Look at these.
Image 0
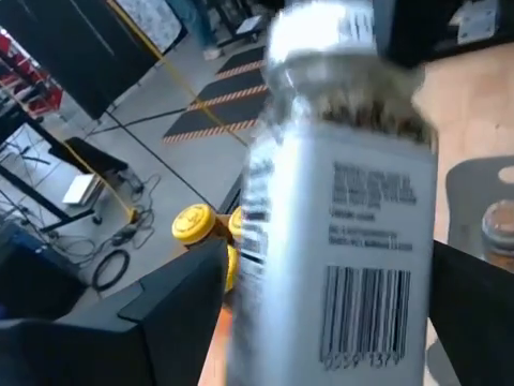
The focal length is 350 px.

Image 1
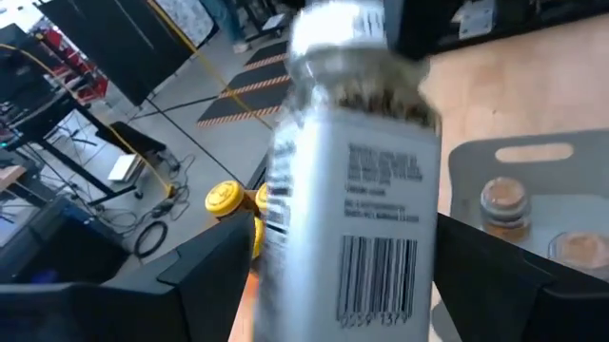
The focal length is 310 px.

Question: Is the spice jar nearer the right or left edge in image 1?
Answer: Right

